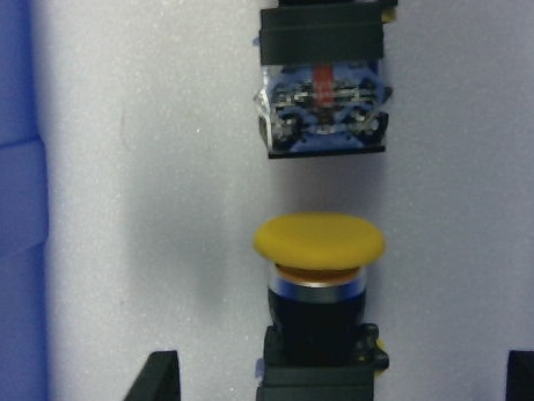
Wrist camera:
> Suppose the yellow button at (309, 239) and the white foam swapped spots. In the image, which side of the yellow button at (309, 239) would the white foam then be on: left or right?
right
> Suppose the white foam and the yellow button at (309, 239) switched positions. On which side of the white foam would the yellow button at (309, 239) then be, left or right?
left
